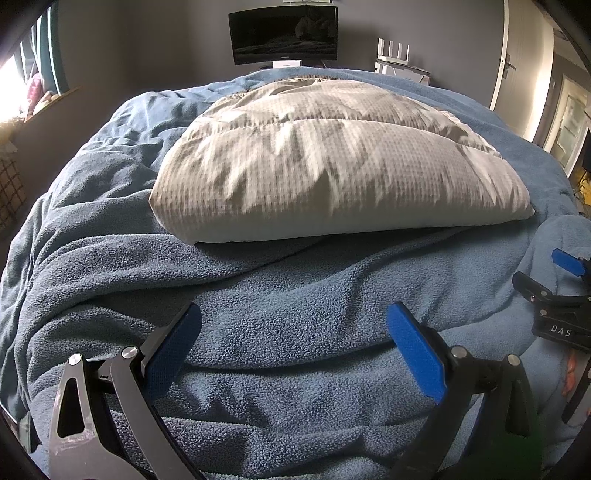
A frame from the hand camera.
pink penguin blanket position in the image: not in frame
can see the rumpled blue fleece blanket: 1
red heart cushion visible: 0
